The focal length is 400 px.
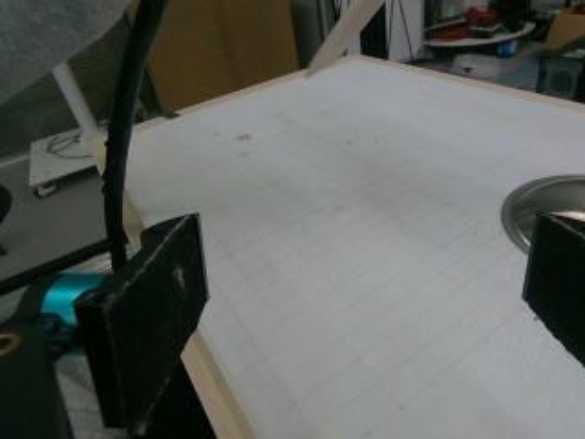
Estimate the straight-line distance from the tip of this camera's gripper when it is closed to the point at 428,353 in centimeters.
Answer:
16.7

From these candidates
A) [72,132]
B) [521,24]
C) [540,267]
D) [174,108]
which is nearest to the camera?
[540,267]

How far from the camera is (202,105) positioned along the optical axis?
28.65 inches

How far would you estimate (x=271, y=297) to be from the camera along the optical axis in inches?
12.14

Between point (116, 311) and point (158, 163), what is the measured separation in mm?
519

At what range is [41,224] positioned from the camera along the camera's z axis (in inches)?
73.81

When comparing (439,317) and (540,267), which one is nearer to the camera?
(540,267)

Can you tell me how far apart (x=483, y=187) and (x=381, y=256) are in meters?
0.14

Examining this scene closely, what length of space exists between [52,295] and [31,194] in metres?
2.45

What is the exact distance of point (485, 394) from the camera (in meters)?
0.21

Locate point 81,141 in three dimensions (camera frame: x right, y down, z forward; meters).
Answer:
(-1.231, -0.456, 2.425)

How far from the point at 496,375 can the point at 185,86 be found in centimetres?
213.1

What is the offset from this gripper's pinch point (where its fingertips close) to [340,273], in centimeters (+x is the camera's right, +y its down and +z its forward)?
(2.1, 3.7, 20.3)

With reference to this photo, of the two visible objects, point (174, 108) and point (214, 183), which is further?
point (174, 108)

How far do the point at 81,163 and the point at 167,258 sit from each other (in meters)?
2.35

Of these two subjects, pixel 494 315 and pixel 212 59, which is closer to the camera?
pixel 494 315

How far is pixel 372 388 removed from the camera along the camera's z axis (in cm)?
23.2

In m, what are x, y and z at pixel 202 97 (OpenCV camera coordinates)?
(-0.475, -0.647, 2.153)

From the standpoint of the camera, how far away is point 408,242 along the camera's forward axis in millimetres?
330

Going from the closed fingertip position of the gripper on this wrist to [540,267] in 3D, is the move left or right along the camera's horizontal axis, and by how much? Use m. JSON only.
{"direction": "right", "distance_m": 0.034}

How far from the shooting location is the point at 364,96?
633 millimetres

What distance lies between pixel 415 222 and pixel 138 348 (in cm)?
31.2

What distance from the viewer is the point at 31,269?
1.51 meters

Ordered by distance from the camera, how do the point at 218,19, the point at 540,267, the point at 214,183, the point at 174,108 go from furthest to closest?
1. the point at 174,108
2. the point at 218,19
3. the point at 214,183
4. the point at 540,267

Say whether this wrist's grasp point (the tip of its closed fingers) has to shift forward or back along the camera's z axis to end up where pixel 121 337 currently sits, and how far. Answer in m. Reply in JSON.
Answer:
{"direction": "back", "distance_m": 0.046}

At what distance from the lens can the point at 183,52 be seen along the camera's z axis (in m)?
2.01

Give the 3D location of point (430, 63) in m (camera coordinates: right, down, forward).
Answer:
(1.026, -1.159, 2.864)
